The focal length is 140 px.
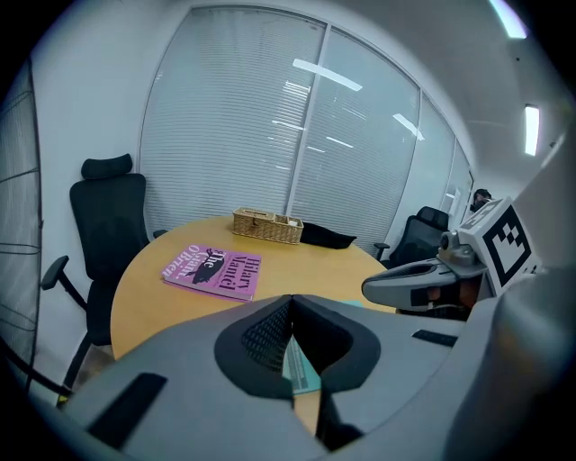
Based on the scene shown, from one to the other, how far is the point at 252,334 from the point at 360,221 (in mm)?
1204

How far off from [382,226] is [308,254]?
1.045 metres

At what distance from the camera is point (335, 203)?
96.2 centimetres

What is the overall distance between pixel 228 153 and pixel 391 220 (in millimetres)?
1478

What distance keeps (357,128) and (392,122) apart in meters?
0.400

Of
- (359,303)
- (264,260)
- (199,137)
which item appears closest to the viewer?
(359,303)

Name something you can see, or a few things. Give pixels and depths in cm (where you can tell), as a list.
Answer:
- purple book [216,267]: 32.0 cm
- teal book [296,367]

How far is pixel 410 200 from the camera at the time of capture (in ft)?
3.639

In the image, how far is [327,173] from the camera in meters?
0.862

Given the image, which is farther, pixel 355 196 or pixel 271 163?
pixel 355 196

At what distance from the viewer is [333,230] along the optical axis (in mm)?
1052

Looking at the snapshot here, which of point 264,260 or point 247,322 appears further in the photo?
point 264,260

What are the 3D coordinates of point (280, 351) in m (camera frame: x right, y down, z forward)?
(-0.006, 0.084, 0.075)

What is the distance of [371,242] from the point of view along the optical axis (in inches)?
47.49

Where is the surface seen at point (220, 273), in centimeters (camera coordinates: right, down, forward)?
(-16.7, 10.8, 30.8)

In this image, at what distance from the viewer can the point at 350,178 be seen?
2.974 feet

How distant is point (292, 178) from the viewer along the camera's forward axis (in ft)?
2.733

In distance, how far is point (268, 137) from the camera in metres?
0.704
